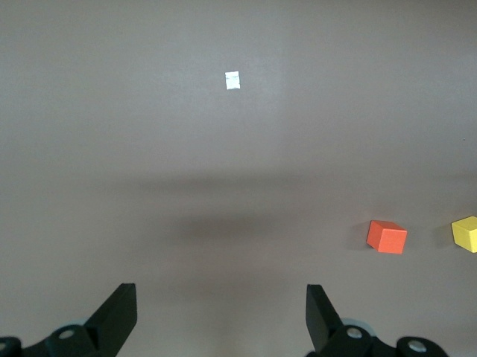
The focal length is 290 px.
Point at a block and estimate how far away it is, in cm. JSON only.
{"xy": [386, 237], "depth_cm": 54.5}
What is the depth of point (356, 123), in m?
0.545
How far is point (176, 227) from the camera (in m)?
0.566
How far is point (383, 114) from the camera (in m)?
0.545
